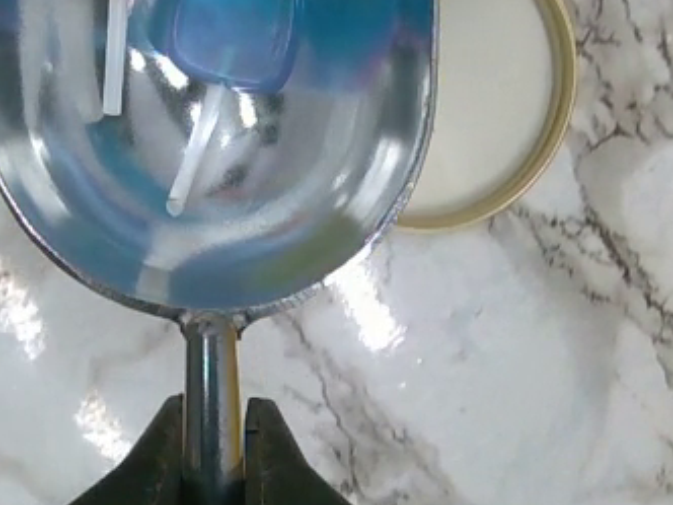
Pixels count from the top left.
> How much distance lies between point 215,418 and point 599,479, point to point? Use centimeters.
23.4 cm
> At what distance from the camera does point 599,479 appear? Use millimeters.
305 mm
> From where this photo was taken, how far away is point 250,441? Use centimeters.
11.6 cm
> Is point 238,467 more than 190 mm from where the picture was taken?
No
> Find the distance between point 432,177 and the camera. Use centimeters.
25.8 cm
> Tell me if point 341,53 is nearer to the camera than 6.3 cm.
No
